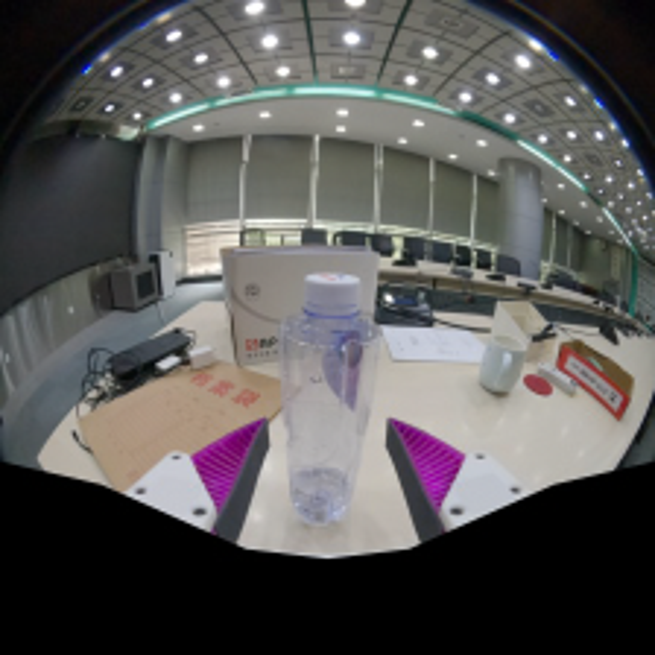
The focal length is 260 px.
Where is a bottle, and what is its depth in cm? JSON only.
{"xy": [328, 355], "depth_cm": 13.3}
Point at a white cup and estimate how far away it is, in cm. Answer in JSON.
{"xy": [504, 358], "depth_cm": 38.1}
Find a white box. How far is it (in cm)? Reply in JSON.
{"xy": [264, 288], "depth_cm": 45.0}
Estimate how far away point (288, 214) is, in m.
4.717
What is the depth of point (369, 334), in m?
0.142
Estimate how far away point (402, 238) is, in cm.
519.2
